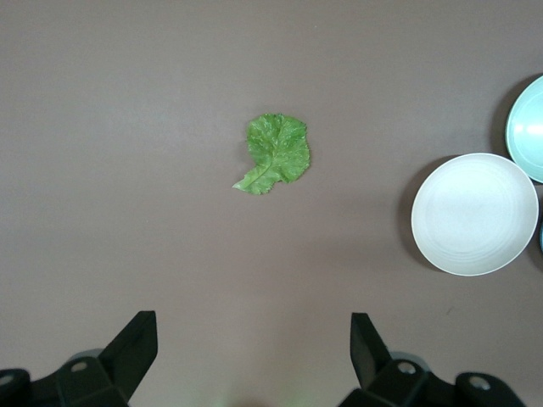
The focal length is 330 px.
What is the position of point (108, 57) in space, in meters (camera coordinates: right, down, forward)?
(-0.301, -0.272, 0.591)

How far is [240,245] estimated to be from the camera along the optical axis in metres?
0.638

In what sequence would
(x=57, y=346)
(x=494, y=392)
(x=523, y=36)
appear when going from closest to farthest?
(x=494, y=392) < (x=523, y=36) < (x=57, y=346)

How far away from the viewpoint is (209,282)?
65.2cm

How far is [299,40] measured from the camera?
57.6 centimetres

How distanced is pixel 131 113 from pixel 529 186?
2.373ft

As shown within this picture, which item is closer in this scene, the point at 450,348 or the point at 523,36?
the point at 523,36

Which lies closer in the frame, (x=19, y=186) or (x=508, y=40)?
(x=508, y=40)

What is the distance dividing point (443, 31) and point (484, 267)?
0.429 meters

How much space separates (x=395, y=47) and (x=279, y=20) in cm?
20.9

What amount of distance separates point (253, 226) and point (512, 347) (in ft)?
1.879

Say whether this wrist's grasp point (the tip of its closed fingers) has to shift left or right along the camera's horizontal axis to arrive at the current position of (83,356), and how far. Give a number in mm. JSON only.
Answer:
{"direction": "left", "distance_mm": 54}

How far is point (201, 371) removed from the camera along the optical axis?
2.242ft

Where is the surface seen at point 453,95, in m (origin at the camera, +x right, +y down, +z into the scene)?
(0.320, -0.200, 0.582)

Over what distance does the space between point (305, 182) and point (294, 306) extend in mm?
247

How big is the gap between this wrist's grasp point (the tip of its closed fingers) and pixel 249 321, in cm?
52.7

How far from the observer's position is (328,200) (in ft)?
2.031

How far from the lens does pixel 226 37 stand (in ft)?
1.902

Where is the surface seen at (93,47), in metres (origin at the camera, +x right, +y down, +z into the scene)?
(-0.326, -0.290, 0.589)

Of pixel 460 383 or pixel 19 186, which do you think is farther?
pixel 19 186

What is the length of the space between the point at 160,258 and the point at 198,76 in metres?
0.352

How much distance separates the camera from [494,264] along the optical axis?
1.971 ft

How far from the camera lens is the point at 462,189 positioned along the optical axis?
59.5 cm

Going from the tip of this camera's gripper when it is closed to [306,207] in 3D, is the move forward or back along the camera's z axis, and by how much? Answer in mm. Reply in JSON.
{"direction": "forward", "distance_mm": 458}

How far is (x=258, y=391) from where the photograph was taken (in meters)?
0.686

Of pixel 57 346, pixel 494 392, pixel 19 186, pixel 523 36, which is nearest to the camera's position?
pixel 494 392

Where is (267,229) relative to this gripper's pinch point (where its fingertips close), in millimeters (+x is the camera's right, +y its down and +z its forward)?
(-2, -20, 467)
